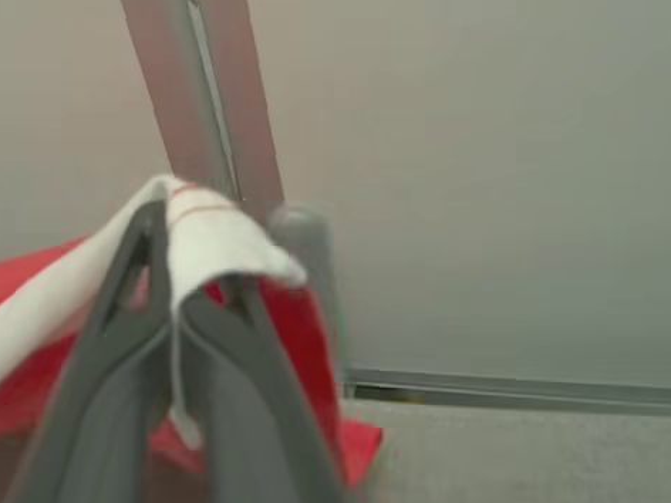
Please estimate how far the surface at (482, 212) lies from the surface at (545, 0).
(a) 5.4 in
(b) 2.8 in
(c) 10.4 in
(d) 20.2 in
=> (a)
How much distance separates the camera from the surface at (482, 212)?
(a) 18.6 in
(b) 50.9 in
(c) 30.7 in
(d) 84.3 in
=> (a)
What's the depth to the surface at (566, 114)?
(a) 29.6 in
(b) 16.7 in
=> (b)
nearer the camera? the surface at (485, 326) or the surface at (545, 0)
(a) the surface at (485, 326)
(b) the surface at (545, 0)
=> (b)
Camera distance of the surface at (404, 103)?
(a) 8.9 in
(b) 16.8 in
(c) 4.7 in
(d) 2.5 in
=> (b)
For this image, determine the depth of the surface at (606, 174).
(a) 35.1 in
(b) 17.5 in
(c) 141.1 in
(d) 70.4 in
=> (b)
